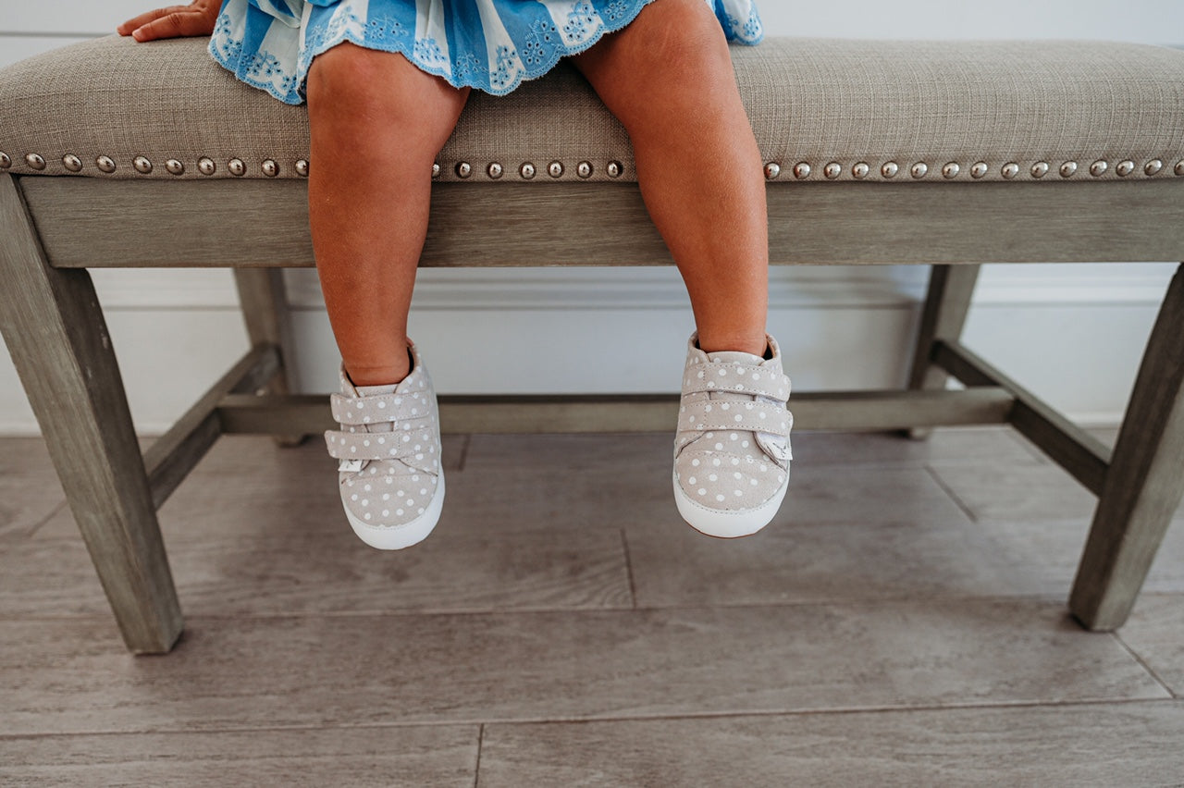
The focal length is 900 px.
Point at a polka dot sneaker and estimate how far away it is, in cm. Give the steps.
Location: (731, 441)
Edge pixels: (726, 536), (738, 354)
Apparent size = √((738 - 726)² + (536 - 354)²) = 182 px
Real size ≈ 10.7 cm
Distance from the camera = focal length × real size / apparent size = 900 × 10.7 / 182 = 52.9 cm
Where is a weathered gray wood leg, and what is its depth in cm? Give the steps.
Location: (267, 323)
Edge pixels: (256, 269), (296, 444)
Apparent size = √((296 - 256)² + (444 - 269)²) = 180 px
Real size ≈ 18.1 cm
Distance from the camera = focal length × real size / apparent size = 900 × 18.1 / 180 = 90.5 cm
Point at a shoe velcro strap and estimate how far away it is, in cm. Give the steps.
Location: (735, 416)
Edge pixels: (679, 414), (792, 419)
Apparent size = √((792 - 679)² + (419 - 414)²) = 113 px
Real size ≈ 6.7 cm
Distance from the camera = focal length × real size / apparent size = 900 × 6.7 / 113 = 53.4 cm
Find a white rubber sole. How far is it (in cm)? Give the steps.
Location: (727, 517)
Edge pixels: (680, 513), (776, 513)
Apparent size = 776 - 680 = 96 px
Real size ≈ 5.6 cm
Distance from the camera = focal length × real size / apparent size = 900 × 5.6 / 96 = 52.5 cm
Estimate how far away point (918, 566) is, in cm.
76.3
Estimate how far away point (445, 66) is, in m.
0.500
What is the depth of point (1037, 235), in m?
0.568
